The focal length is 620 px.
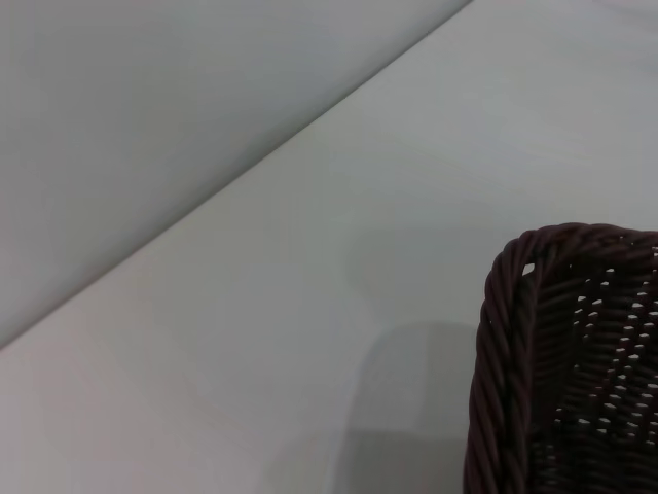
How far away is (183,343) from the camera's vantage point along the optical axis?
0.307 metres

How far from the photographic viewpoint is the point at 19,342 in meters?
0.307

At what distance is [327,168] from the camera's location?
35.4 cm

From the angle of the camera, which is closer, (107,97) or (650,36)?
(107,97)

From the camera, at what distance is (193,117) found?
318 mm

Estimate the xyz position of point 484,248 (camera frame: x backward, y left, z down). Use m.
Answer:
(-0.316, -0.082, -0.001)

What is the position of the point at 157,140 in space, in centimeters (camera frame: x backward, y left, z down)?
(-30.9, 8.1, -5.4)

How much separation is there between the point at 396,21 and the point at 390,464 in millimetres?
273

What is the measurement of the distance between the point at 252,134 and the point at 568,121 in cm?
18.5

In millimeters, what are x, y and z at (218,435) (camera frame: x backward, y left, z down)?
(-271, 45, 80)

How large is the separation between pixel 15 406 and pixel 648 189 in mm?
334

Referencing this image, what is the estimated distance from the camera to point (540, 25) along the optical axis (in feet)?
1.405

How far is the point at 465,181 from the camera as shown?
13.54 inches

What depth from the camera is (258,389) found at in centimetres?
28.2

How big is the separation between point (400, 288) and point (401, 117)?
0.124 meters

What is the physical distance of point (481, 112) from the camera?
379 mm

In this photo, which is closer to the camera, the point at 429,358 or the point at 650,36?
the point at 429,358

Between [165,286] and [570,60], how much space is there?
29.0cm

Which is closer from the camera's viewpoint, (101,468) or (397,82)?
(101,468)

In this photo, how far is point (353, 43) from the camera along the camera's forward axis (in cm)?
37.8
